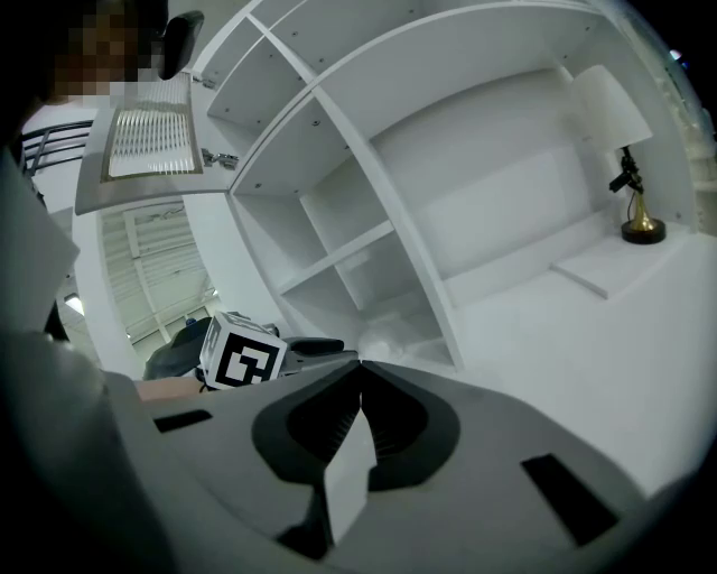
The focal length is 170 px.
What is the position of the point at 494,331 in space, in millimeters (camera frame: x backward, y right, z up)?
(-281, 265, -98)

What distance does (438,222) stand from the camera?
411mm

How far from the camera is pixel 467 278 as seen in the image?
403 millimetres

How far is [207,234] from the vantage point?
932 mm

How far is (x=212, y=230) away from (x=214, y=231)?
3.7 centimetres

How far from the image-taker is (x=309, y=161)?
340 millimetres

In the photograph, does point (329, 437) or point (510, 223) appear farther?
point (510, 223)

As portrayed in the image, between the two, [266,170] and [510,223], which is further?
[510,223]

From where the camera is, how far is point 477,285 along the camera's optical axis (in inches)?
15.57

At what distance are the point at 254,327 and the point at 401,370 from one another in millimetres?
152

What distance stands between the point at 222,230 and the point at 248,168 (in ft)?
2.764

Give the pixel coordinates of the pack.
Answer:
(387, 329)

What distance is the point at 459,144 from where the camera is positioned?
1.053 feet

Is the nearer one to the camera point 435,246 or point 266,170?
point 266,170

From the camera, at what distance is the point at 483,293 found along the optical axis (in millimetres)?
393

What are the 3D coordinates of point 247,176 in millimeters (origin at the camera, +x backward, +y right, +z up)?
(-271, -228, 211)

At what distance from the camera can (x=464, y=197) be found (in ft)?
1.201

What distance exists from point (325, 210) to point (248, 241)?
265 millimetres
